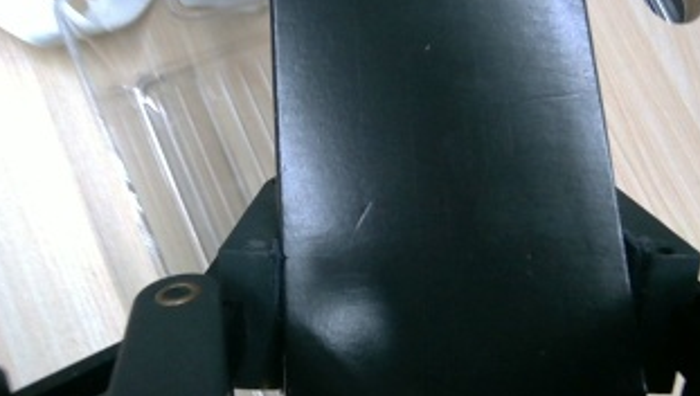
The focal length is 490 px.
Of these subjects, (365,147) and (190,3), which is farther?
(190,3)

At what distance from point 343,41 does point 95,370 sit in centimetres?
6.0

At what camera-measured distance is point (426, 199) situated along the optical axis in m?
0.075

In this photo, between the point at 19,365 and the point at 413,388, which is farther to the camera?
the point at 19,365

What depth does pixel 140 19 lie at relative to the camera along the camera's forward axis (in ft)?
0.817

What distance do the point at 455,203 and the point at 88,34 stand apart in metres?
0.220

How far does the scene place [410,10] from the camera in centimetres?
7.8

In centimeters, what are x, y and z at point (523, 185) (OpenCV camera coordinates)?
(2.7, -0.2, 7.4)

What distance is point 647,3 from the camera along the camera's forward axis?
0.289 meters

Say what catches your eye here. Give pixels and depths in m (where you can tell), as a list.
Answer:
- clear bin (174,109)
- box (433,75): 0.077 m

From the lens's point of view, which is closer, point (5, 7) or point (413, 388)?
point (413, 388)

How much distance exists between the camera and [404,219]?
0.074 m

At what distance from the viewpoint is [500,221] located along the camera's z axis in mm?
73

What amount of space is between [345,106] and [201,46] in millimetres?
198

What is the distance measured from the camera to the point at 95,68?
0.243 m

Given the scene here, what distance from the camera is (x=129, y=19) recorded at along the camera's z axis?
240 millimetres

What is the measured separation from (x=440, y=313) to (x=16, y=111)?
24.0cm

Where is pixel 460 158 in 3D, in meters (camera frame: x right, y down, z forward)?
(0.017, -0.006, 0.075)
